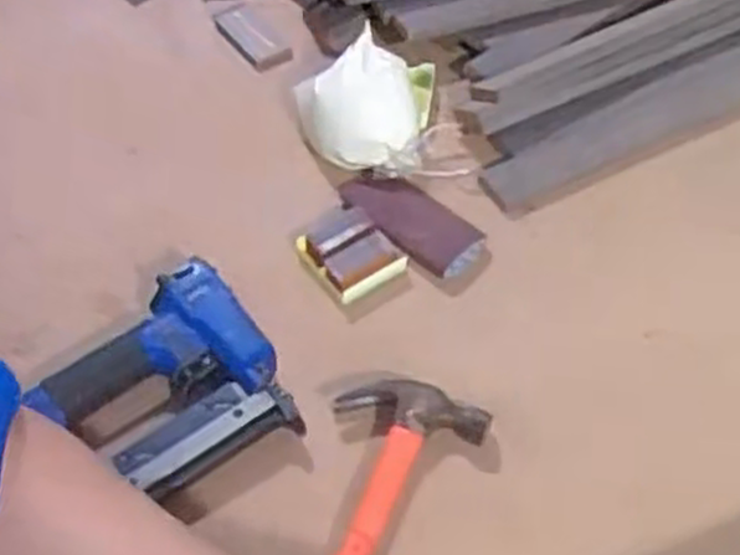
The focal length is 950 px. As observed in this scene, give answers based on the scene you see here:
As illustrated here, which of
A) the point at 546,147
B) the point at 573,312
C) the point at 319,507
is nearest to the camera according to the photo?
the point at 319,507

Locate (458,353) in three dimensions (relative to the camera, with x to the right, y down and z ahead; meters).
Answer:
(0.064, 0.054, 0.683)

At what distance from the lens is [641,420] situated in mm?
667

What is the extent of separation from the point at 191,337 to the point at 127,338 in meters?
0.05

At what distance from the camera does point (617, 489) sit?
2.085ft

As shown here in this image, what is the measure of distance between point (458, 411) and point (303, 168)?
258 mm

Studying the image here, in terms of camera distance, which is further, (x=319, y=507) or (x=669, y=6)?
(x=669, y=6)

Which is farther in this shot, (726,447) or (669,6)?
(669,6)

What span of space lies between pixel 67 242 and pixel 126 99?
17.4 cm

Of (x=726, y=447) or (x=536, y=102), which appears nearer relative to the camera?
(x=726, y=447)

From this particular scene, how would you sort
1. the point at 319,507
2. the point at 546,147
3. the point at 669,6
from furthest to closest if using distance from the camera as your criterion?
1. the point at 669,6
2. the point at 546,147
3. the point at 319,507

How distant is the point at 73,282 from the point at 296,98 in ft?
0.83

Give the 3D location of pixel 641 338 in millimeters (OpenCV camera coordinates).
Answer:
(200, 45, 702)

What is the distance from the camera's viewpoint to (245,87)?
856 mm

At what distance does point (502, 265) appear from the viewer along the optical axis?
0.74 metres

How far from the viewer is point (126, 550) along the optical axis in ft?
1.35

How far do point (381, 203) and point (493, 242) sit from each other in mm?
94

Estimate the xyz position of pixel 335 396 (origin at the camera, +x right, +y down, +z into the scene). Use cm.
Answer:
(-2.4, 8.3, 65.8)

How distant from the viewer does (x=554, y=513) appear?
623 millimetres

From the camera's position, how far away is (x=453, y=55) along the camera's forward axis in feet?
2.85

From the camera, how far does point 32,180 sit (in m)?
0.79

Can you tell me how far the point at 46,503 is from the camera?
406mm

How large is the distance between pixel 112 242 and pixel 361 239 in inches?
7.82
